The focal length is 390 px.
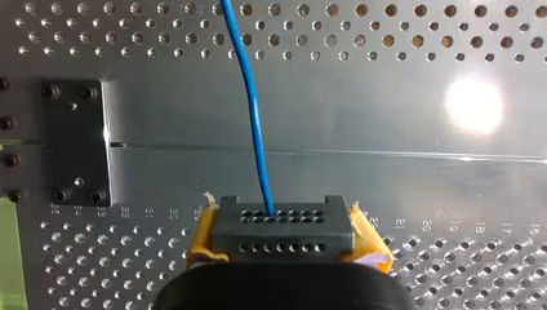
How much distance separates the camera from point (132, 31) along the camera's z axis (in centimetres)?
28.6

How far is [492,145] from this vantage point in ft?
0.93

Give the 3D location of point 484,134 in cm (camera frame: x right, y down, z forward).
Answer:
(15.2, -2.2, 28.3)

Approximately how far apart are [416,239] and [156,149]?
21.5 centimetres

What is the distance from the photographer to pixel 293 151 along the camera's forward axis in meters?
0.30

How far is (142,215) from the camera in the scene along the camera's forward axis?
1.045 feet

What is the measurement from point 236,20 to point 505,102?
0.655 feet

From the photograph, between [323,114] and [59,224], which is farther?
[59,224]

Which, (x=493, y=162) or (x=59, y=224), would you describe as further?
(x=59, y=224)

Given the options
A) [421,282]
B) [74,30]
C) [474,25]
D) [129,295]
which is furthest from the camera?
[129,295]

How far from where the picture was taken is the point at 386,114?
11.23 inches

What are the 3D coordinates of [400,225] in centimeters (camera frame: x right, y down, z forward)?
(9.8, 4.6, 30.3)

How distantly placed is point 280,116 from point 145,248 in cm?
15.8

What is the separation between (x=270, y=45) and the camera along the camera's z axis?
0.28 metres

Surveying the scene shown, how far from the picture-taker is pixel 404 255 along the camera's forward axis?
0.31 m

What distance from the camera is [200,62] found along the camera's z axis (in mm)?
288

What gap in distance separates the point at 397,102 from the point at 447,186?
74 millimetres
